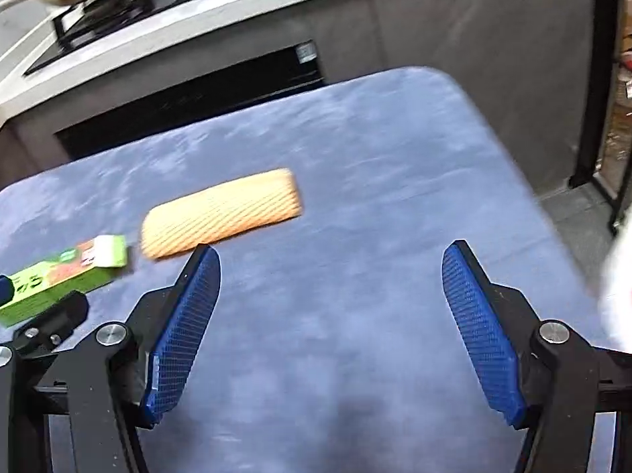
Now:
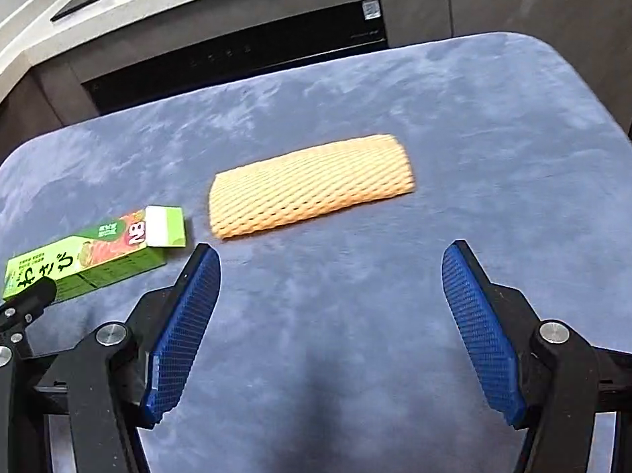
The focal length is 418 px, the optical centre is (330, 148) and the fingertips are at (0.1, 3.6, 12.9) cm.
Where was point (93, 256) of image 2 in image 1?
[57, 276]
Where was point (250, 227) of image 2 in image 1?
[172, 249]
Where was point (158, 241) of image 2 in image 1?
[105, 262]
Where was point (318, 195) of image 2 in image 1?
[223, 220]
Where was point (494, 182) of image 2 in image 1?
[368, 204]
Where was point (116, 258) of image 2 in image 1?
[72, 277]
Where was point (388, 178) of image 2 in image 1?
[277, 205]
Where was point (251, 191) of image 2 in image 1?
[175, 220]
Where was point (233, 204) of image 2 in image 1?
[160, 231]
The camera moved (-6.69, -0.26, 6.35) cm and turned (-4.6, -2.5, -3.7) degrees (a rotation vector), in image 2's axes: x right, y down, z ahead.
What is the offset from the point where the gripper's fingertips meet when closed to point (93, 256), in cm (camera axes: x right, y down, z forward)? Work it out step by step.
Same point in image 1: (57, 276)
Lens distortion: too large to triangulate
Estimated depth ≈ 24.9 cm
Right of the camera ≈ -16.4 cm
Down from the camera ≈ 7.5 cm
Offset = (right, down, depth) − fingertips = (-16.4, 7.5, 24.9) − (0.1, 3.6, 12.9) = (-16.5, 3.9, 12.0) cm
Would the fingertips close on that exact spot? no
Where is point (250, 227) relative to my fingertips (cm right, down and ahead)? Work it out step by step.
Same point in image 1: (172, 249)
Lens distortion: too large to triangulate
Estimated depth ≈ 26.4 cm
Right of the camera ≈ -5.2 cm
Down from the camera ≈ 5.2 cm
Offset = (right, down, depth) − fingertips = (-5.2, 5.2, 26.4) − (0.1, 3.6, 12.9) = (-5.3, 1.6, 13.5) cm
Would the fingertips close on that exact spot? no
